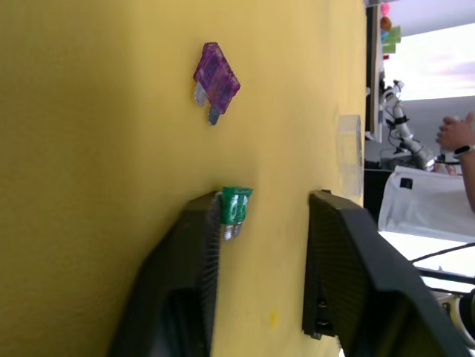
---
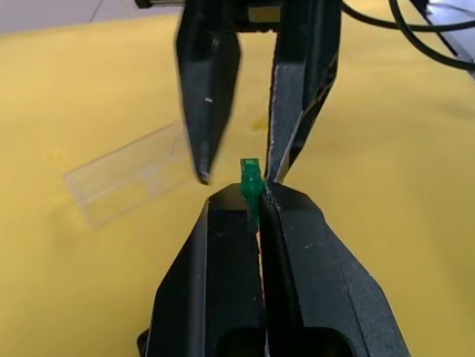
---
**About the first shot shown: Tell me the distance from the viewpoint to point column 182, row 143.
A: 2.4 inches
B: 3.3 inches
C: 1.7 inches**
B

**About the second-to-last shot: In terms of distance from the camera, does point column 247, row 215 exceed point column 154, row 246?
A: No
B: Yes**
B

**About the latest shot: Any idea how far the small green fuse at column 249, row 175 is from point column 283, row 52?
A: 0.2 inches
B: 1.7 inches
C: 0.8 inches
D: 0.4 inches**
B

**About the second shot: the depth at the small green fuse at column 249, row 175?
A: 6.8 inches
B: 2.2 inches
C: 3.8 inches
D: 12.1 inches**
C

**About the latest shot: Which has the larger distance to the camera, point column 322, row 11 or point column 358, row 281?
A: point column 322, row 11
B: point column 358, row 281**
A

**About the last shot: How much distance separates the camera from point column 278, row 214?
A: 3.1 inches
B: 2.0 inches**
A

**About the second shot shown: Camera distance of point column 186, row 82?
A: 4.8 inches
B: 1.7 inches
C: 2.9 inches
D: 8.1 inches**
A

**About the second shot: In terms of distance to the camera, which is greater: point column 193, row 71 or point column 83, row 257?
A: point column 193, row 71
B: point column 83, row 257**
B

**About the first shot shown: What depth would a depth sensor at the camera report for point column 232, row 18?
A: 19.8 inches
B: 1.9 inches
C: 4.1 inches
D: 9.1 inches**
C

